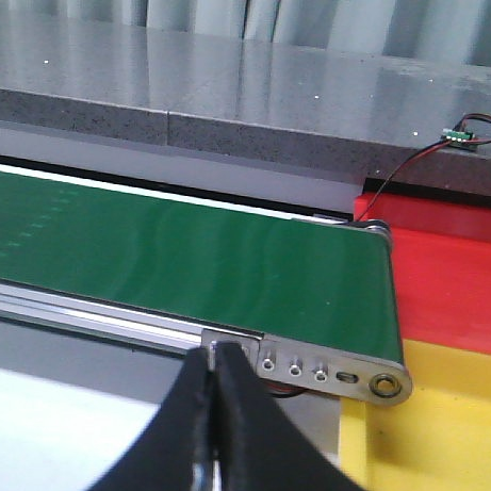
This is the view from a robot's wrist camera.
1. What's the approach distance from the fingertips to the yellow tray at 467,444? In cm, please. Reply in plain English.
Moving straight along its axis, the tool tip reaches the level of the yellow tray at 467,444 after 16.1 cm.
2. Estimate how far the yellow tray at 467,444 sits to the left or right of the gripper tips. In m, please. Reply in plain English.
Laterally, the yellow tray at 467,444 lies away from the gripper tips by 0.152 m right.
